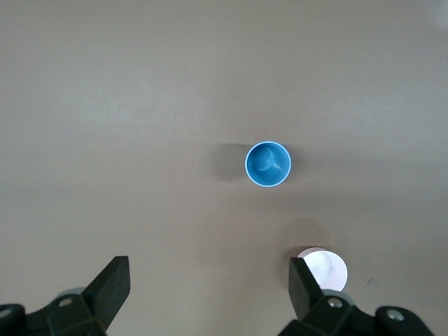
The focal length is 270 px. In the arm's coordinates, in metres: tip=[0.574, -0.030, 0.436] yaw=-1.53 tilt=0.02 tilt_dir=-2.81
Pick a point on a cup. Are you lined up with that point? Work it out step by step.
Cup: pixel (268, 159)
Going straight down, the gripper lands at: (220, 177)
Error right in the image: about 0.105 m
Error up in the image: about 0.039 m
Image right, in the arm's axes = (cos(yaw), sin(yaw)) = (cos(-1.53), sin(-1.53)) = (0.041, -0.999)
Image up, in the arm's axes = (-sin(yaw), cos(yaw)) = (0.999, 0.041)
Move = error right * image right + error up * image up = 0.105 * (0.041, -0.999) + 0.039 * (0.999, 0.041) = (0.043, -0.103) m
New position = tip + move = (0.574, -0.030) + (0.043, -0.103) = (0.617, -0.133) m
Length of the move = sqrt(0.043^2 + (-0.103)^2) = 0.112 m
Lined up (within 0.02 m)? 0.112 >= 0.02, so no
